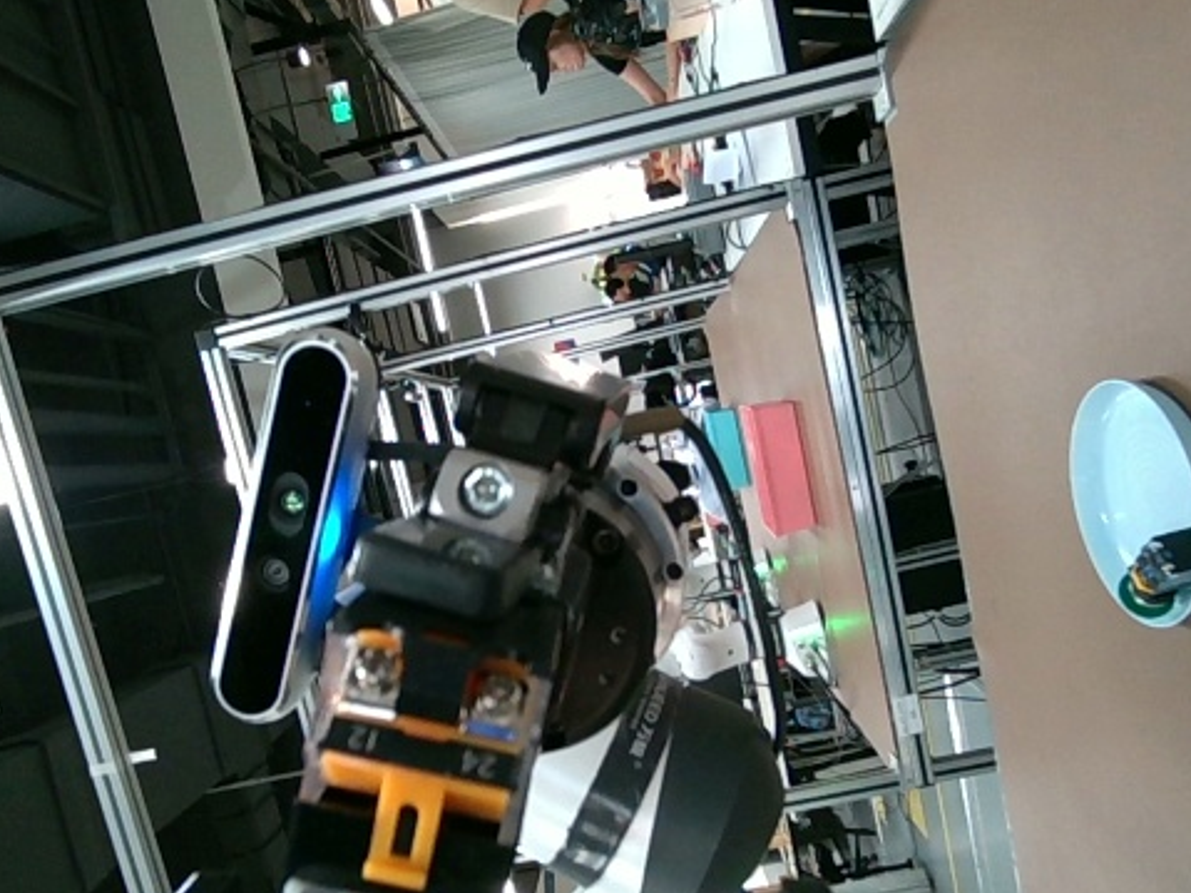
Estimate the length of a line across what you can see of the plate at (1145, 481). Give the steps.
Physical span ≈ 17.6 cm
Edges: (1124, 382), (1173, 626)
Apparent span = √((1173 − 1124)² + (626 − 382)²) = 249 px
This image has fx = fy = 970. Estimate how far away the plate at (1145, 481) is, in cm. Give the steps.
Distance = focal length × physical span ÷ apparent span = 970 × 17.6 ÷ 249 = 68.6 cm
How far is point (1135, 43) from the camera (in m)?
0.615
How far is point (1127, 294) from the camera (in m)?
0.686
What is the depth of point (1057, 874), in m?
1.076
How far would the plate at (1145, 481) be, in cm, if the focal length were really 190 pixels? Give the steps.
Distance = focal length × physical span ÷ apparent span = 190 × 17.6 ÷ 249 = 13.4 cm
